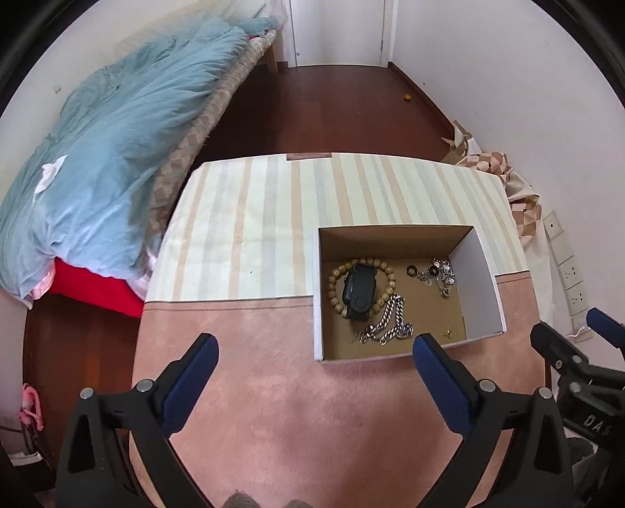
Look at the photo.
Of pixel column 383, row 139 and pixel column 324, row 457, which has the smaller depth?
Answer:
pixel column 324, row 457
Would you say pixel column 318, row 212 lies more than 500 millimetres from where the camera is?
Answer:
no
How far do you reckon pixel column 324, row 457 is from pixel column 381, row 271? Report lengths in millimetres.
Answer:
~219 millimetres
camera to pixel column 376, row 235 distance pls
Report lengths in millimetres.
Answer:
~232 millimetres
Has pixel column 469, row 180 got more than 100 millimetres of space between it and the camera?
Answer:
yes
